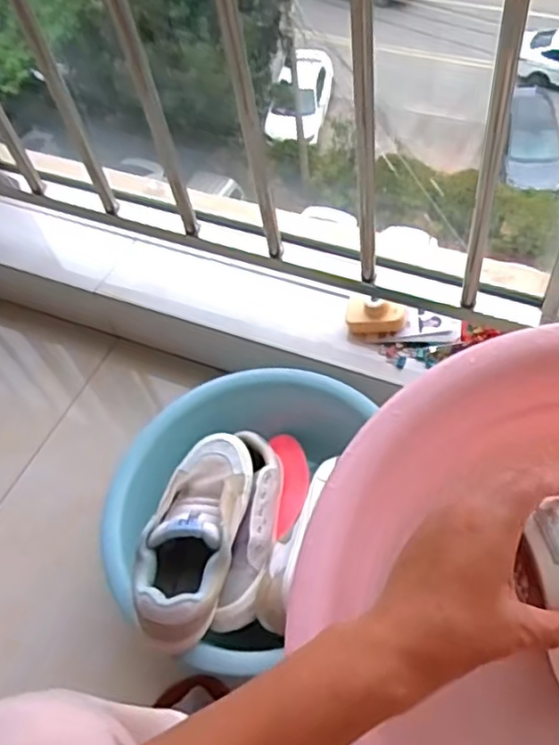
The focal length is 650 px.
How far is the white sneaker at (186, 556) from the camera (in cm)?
72.3
